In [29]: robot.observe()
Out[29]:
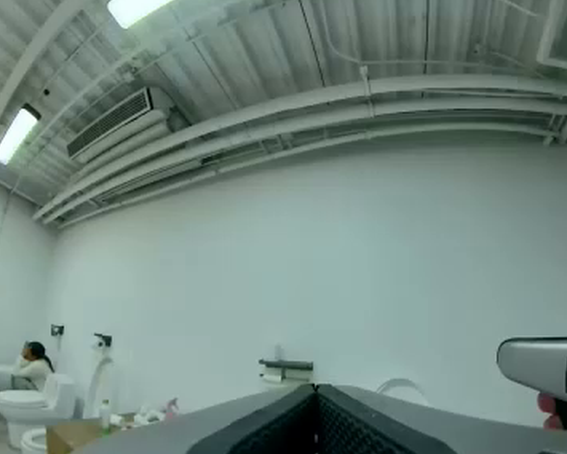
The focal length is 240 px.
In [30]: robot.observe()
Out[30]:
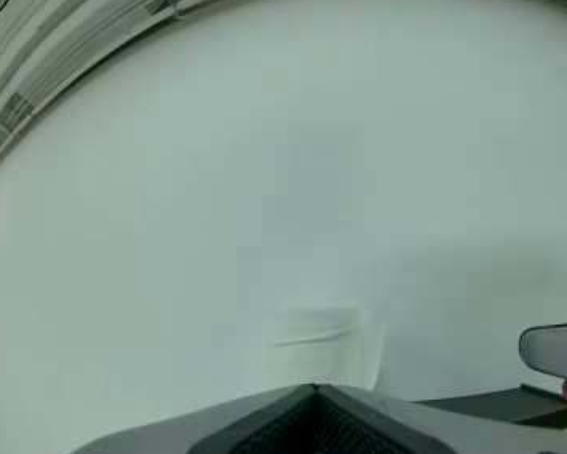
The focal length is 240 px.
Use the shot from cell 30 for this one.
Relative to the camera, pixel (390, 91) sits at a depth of 1.4 feet.
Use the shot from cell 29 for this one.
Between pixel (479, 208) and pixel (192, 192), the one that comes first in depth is pixel (479, 208).
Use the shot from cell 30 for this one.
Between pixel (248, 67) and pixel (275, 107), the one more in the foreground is pixel (275, 107).
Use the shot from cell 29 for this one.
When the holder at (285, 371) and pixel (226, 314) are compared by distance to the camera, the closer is the holder at (285, 371).
